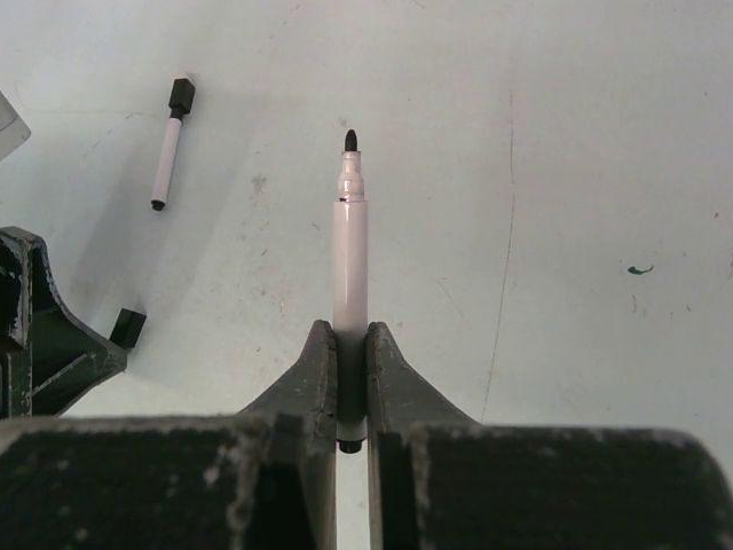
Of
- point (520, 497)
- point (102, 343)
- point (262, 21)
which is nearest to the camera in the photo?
point (520, 497)

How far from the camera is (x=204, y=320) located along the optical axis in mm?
312

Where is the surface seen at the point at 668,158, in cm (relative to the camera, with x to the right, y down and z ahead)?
(17.1, -6.6, 28.0)

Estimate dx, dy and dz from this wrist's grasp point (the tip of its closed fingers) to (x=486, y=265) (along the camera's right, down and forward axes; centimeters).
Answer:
(7.2, -2.4, 13.4)

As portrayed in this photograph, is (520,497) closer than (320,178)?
Yes

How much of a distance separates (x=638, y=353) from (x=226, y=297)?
23.8cm

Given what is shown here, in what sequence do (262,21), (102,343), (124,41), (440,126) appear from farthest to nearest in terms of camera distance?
1. (124,41)
2. (262,21)
3. (440,126)
4. (102,343)

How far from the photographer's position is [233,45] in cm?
38.3

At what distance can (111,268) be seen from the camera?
0.341 m

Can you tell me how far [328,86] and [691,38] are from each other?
0.230 meters

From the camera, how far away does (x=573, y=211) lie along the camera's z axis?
283 millimetres

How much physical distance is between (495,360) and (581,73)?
0.618 feet

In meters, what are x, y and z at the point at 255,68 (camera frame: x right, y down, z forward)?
(-0.084, -0.156, 0.369)

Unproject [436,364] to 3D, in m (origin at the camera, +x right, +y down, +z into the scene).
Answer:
(0.039, 0.049, 0.272)

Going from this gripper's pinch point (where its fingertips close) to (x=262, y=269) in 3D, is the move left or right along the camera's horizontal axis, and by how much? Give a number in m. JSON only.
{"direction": "left", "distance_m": 0.063}

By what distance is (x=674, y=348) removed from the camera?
25.0 cm

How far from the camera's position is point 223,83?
372 mm

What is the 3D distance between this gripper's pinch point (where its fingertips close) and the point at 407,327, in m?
0.136

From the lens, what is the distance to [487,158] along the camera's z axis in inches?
11.99

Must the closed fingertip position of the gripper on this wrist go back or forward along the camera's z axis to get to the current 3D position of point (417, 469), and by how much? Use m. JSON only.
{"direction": "back", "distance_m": 0.107}

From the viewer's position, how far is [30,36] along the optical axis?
0.445 metres

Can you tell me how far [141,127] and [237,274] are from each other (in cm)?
15.7

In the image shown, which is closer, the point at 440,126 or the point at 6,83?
the point at 440,126

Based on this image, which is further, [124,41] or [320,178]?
[124,41]

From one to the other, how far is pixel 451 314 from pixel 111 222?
253mm

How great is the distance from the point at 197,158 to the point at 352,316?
0.275 metres

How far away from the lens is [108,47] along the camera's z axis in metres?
0.415
